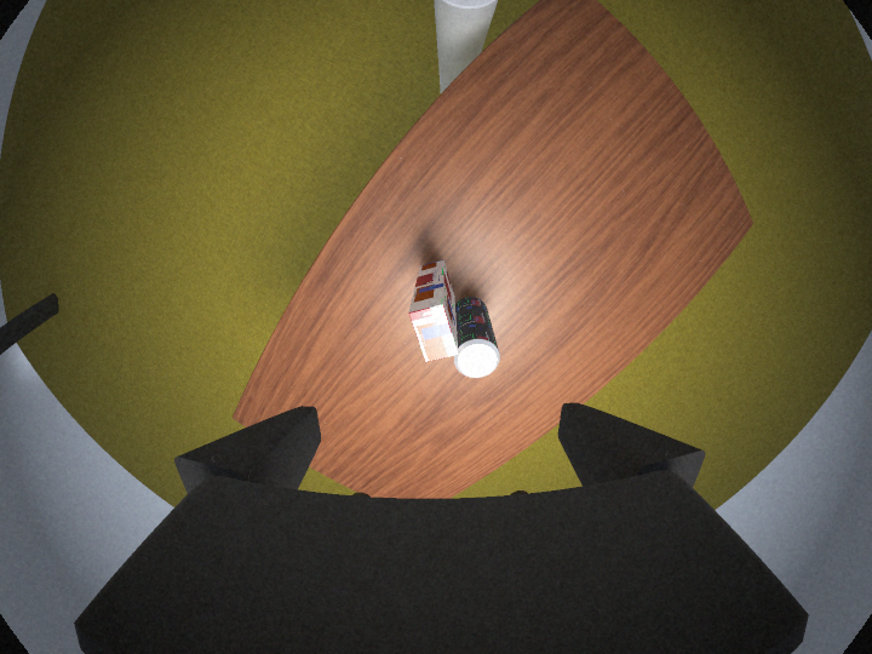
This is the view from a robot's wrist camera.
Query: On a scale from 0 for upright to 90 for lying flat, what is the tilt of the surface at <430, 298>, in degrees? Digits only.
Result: 0
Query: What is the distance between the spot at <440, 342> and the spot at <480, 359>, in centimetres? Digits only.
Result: 6.5
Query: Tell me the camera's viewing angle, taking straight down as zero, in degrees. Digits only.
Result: 27
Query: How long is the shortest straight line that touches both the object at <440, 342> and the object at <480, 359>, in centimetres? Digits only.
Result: 0.8
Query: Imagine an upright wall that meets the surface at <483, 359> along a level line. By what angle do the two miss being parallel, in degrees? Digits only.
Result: 90
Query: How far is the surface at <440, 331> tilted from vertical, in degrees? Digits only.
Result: 90
